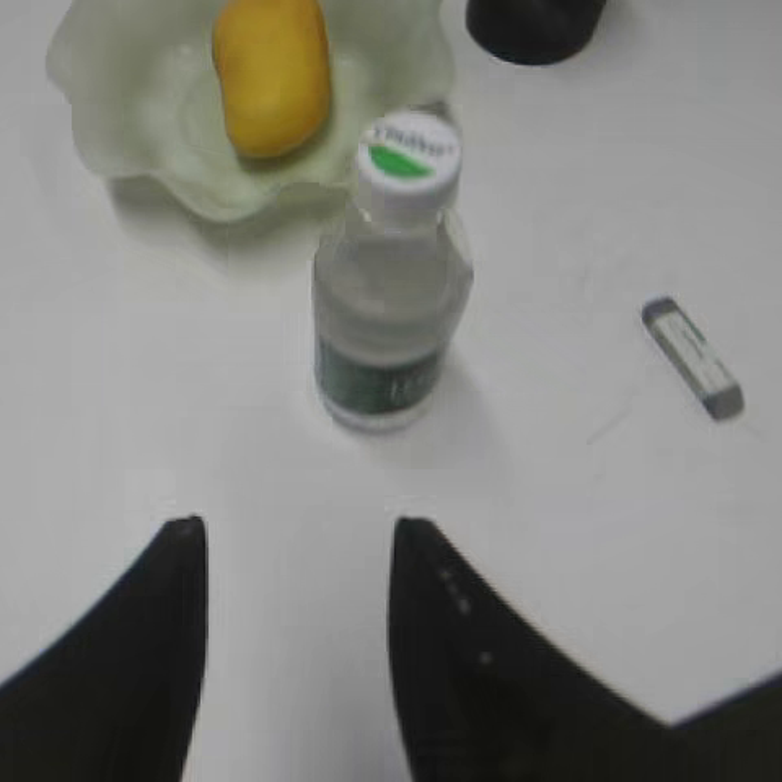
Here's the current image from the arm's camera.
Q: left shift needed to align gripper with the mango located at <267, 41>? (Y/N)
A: Y
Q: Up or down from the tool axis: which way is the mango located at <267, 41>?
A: up
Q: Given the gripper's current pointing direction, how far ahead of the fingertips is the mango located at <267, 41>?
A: ~34.3 centimetres
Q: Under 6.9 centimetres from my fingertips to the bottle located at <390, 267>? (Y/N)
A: N
